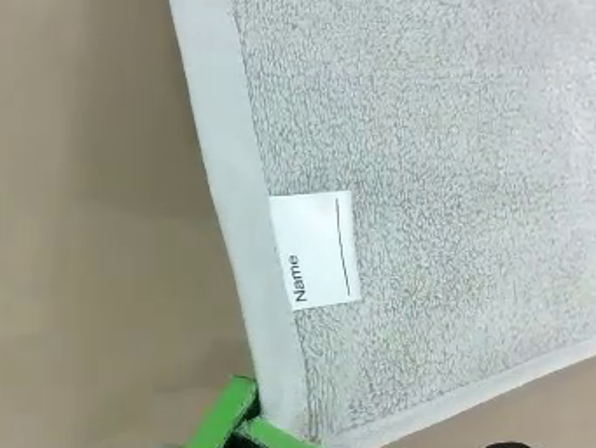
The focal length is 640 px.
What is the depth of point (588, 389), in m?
0.247
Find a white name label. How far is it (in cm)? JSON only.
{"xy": [311, 247], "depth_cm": 21.4}
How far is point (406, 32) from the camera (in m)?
0.204
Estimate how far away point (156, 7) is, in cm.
19.6
